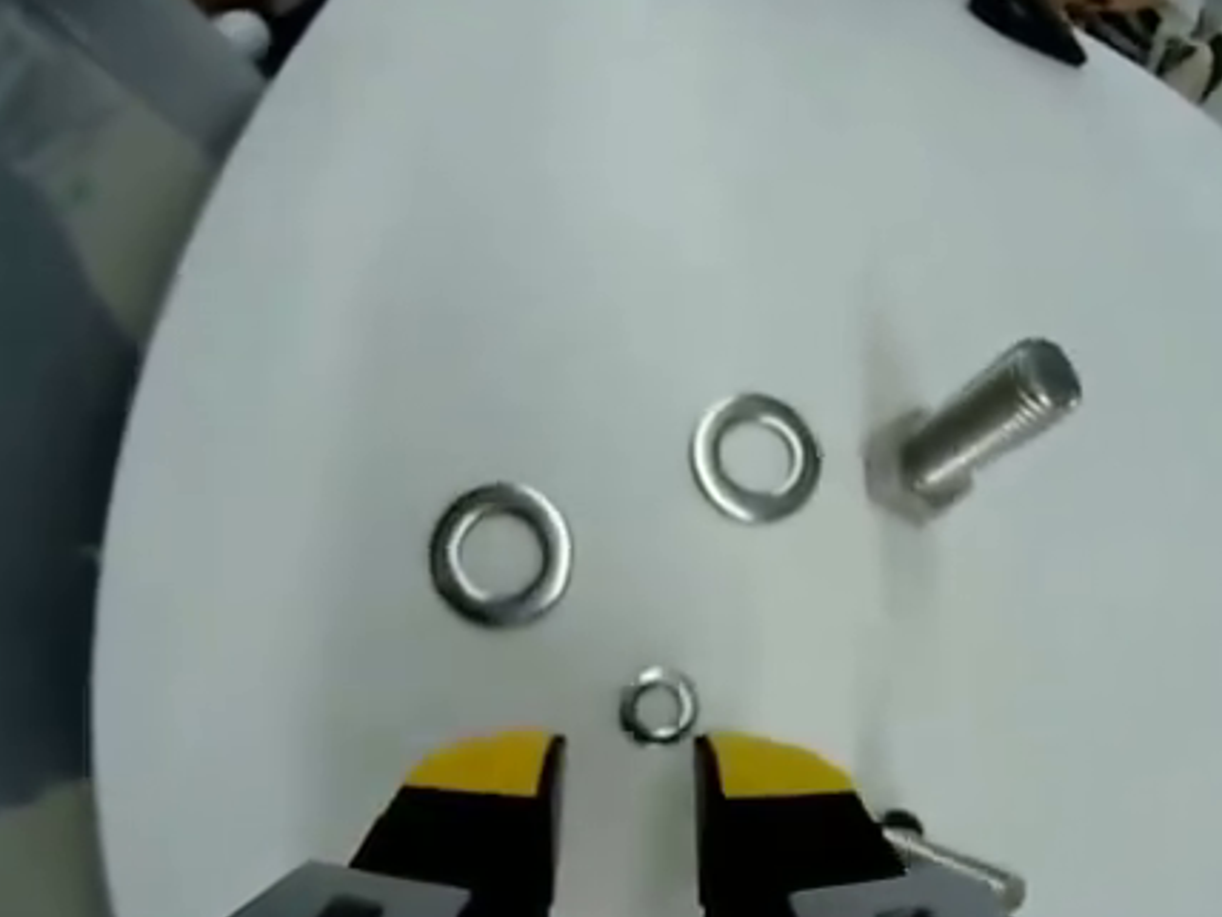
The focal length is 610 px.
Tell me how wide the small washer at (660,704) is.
19 mm
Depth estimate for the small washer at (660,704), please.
138 mm
